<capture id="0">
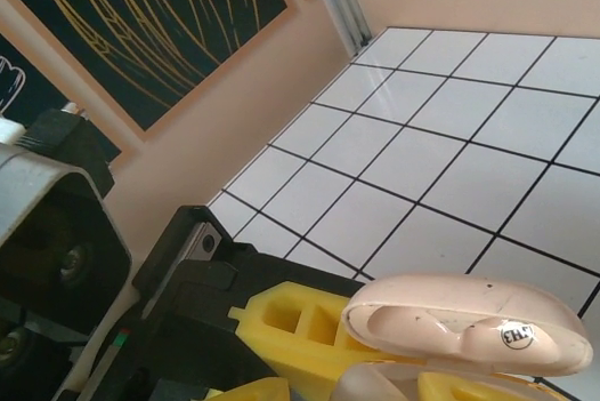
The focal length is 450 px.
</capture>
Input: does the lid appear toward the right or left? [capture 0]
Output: right
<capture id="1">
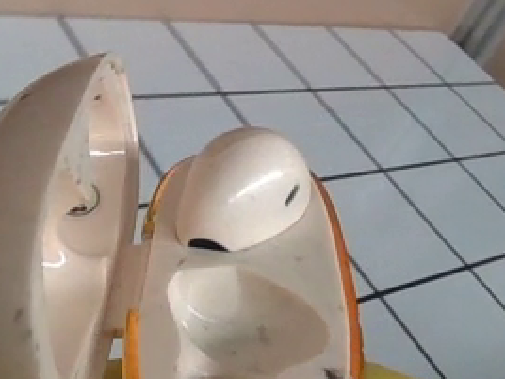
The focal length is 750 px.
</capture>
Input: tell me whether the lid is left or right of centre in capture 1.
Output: left
